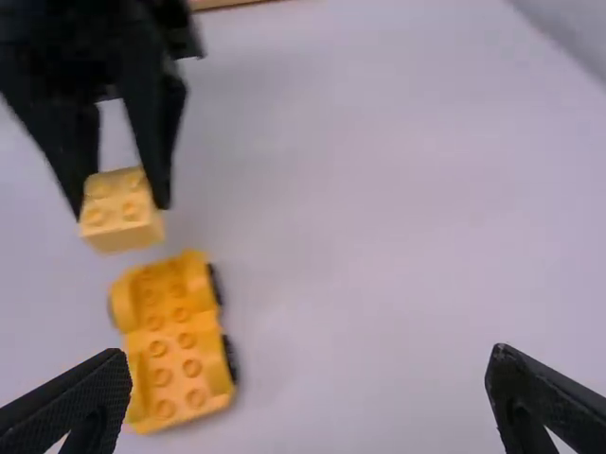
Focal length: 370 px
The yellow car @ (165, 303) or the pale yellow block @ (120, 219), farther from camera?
The yellow car
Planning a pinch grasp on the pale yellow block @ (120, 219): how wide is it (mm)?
~33 mm
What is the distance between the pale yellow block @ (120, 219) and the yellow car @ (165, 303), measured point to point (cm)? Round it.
~7 cm
